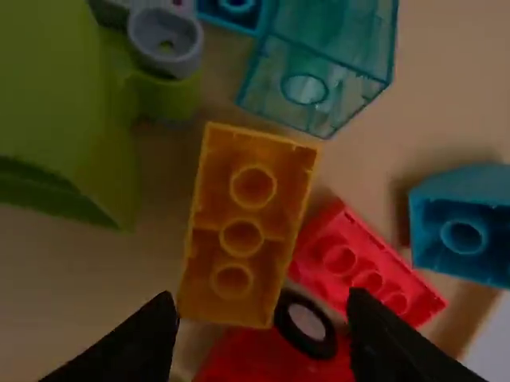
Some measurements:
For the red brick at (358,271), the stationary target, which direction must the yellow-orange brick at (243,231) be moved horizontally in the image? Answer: right
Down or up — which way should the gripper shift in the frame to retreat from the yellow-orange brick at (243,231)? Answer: down
